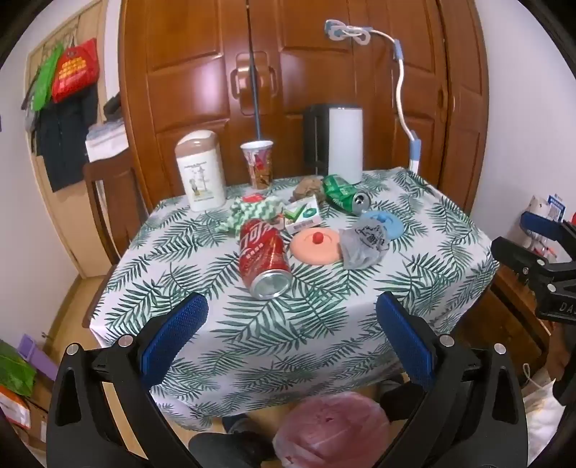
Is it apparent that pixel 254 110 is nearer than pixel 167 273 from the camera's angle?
No

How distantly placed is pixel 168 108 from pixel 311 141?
422 millimetres

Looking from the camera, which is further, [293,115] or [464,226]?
[293,115]

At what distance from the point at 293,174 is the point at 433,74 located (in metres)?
0.71

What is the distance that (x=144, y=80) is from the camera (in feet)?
1.39

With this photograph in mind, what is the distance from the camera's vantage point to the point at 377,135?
0.65 metres

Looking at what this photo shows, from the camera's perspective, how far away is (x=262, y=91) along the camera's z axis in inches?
20.58

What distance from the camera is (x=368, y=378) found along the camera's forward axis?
493 mm

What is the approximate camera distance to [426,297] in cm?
29.3

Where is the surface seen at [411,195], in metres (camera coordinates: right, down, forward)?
(0.336, -0.104, 0.514)

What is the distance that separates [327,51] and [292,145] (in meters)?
0.33

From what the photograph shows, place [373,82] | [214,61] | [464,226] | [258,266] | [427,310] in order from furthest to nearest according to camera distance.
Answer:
[373,82], [214,61], [464,226], [427,310], [258,266]

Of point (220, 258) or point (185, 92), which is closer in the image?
point (220, 258)

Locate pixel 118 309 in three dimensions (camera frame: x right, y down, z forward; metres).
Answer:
(-0.273, 0.122, 0.270)

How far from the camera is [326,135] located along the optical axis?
520 millimetres

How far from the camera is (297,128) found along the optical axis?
1.972ft

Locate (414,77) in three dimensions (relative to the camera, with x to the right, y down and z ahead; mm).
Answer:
(467, -567, 542)

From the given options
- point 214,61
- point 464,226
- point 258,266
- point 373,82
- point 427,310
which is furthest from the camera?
point 373,82

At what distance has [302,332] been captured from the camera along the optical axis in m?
0.28

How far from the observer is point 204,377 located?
0.32 metres

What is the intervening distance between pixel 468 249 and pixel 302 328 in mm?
349

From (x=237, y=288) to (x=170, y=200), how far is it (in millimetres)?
463

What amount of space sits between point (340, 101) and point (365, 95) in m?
0.09
